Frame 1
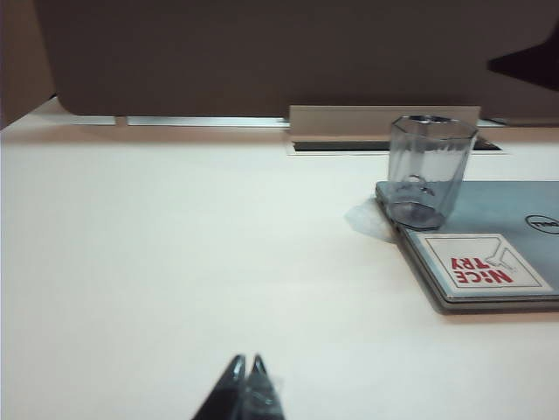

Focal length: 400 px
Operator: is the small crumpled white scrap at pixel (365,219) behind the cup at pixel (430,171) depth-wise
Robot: yes
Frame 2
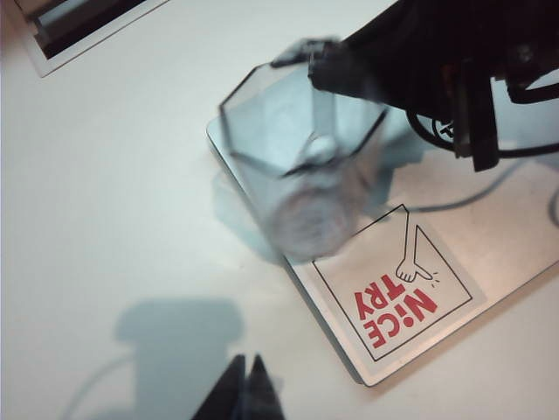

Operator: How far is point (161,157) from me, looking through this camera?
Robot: 33.7 cm
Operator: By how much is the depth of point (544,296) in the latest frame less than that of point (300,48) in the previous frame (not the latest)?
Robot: 42.8 cm
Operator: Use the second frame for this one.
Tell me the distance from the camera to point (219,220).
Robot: 31.6 cm
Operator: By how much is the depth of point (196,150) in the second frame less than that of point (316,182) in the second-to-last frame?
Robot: 23.6 cm
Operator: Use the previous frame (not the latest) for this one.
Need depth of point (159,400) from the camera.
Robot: 26.4 cm
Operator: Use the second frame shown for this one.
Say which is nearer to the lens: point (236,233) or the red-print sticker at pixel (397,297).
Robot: the red-print sticker at pixel (397,297)
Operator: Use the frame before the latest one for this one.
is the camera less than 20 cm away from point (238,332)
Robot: no
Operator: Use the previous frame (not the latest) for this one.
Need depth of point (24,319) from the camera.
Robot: 32.1 cm
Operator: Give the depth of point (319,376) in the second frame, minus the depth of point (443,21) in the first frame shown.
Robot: -42.4 cm
